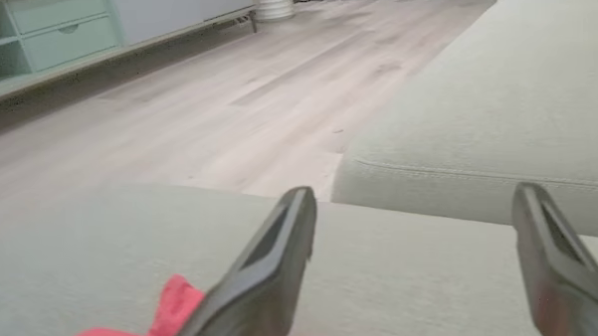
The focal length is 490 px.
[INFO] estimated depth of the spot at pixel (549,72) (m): 0.66
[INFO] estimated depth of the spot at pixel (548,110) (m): 0.55
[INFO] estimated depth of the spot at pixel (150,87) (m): 2.40
